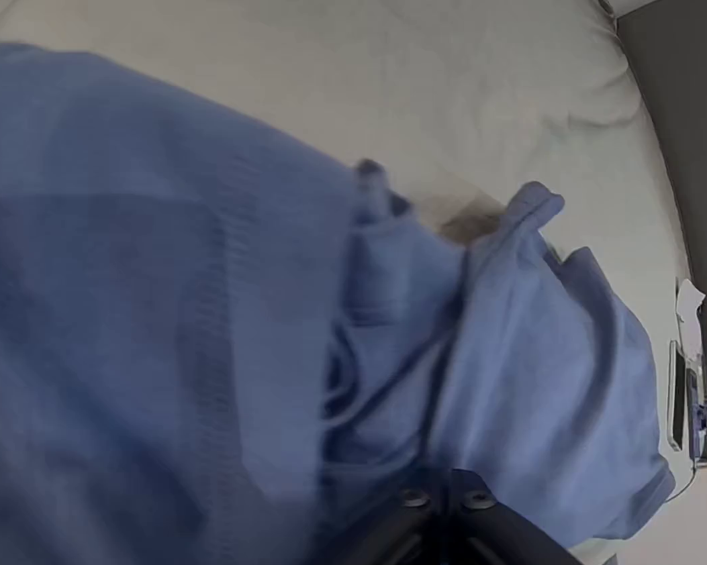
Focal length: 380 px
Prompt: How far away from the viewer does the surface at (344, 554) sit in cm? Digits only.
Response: 6.4

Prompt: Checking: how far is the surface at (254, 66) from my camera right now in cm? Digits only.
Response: 11.8

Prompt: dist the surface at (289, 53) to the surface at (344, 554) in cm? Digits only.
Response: 15.3

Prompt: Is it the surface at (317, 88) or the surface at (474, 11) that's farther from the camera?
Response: surface at (474, 11)

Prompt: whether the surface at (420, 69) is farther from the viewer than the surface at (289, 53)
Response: yes

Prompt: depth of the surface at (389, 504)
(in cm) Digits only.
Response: 8.1

